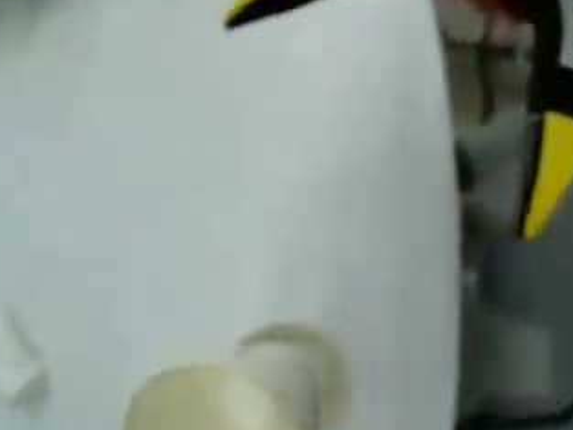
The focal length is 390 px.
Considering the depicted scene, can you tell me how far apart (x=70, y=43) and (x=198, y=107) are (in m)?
0.251

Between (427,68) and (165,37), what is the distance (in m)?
0.288

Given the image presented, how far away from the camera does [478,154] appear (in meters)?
0.322

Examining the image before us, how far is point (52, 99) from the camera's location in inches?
16.06

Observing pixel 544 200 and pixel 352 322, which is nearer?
pixel 544 200

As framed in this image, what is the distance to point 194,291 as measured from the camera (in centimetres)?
32.2

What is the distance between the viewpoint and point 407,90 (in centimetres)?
35.3

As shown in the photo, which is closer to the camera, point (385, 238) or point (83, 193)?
point (385, 238)

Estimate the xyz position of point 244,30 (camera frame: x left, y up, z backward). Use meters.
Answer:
(0.047, 0.205, -0.395)

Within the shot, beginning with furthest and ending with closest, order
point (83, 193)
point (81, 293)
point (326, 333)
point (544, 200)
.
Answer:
point (83, 193) → point (81, 293) → point (326, 333) → point (544, 200)

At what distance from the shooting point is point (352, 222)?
32.3 cm

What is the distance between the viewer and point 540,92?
126 millimetres

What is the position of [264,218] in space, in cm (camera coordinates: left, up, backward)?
(1.8, -0.3, -33.2)

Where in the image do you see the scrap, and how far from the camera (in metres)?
(10, 355), 0.278 metres

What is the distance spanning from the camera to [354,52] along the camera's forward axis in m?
0.371

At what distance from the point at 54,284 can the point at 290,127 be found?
278 mm

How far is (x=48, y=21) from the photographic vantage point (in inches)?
18.17

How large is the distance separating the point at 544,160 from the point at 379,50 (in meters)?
0.295
